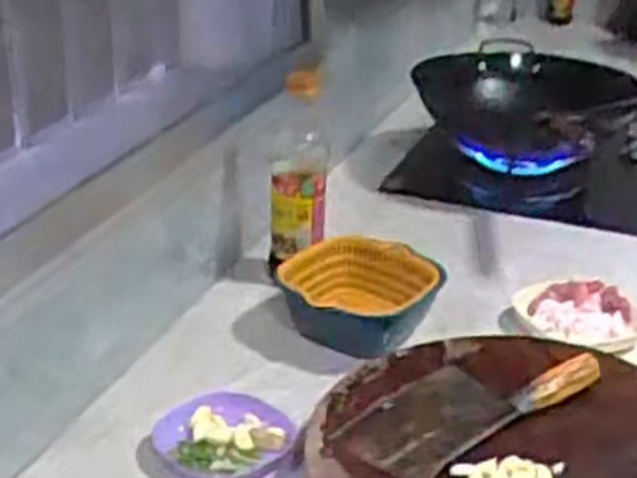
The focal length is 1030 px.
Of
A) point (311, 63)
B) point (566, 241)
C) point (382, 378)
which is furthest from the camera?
point (566, 241)

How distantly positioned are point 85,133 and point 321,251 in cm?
37.6

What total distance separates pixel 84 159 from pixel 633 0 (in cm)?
156.2

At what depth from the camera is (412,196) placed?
1.65 meters

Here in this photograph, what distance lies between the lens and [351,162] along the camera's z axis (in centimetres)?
185.5

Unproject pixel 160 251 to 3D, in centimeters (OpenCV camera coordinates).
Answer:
(-19.8, 1.6, 128.1)

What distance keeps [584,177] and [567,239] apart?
0.555 feet

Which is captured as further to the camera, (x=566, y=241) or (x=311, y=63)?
(x=566, y=241)

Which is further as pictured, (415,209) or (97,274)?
(415,209)

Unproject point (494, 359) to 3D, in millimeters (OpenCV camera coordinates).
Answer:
(186, 127, 1086)

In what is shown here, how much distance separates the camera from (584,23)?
2.52 m

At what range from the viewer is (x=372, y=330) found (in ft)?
3.83

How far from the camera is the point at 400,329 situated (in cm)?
118.8

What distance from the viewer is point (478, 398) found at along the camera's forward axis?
1.03 meters

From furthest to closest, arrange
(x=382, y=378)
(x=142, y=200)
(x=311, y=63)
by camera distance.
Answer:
1. (x=311, y=63)
2. (x=142, y=200)
3. (x=382, y=378)

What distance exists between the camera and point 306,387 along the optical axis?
119.6 centimetres

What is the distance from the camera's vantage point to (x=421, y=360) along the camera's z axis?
1.09 meters

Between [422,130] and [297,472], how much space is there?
108.4cm

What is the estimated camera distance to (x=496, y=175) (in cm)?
168.1

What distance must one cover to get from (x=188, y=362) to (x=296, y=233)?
24.5 centimetres

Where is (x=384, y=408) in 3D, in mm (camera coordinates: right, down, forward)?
(64, 167, 1008)

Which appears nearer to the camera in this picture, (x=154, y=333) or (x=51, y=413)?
(x=51, y=413)

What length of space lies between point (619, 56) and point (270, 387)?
6.042 feet
